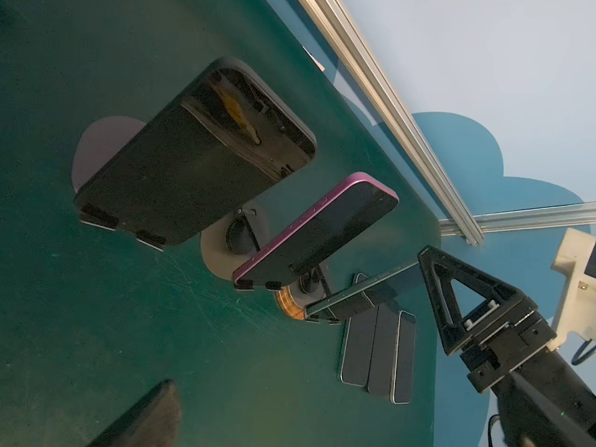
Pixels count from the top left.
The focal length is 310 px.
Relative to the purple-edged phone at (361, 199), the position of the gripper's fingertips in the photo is lower.
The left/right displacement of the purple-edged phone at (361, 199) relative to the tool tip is 2.0 cm to the right.
